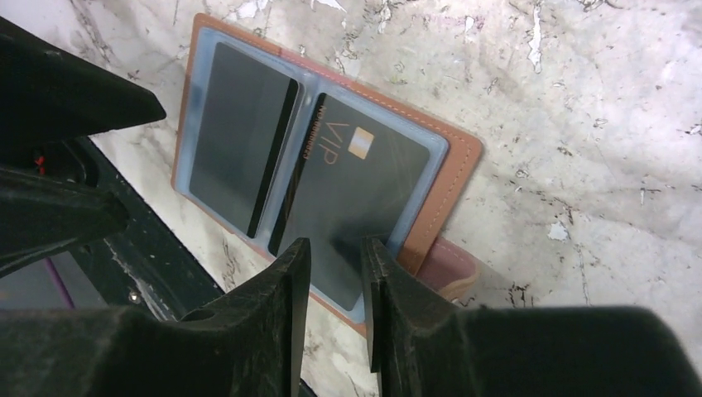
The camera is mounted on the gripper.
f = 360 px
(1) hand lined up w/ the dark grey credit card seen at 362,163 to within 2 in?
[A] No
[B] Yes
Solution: [B] Yes
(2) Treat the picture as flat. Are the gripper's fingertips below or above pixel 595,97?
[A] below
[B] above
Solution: [A] below
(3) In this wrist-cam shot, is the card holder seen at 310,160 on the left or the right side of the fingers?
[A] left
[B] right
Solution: [A] left
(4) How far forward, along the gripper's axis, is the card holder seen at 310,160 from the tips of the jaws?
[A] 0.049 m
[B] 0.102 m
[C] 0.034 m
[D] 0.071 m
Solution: [C] 0.034 m
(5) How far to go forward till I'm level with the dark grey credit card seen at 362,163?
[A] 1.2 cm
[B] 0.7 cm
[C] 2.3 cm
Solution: [C] 2.3 cm
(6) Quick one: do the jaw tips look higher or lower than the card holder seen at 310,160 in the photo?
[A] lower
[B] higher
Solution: [A] lower
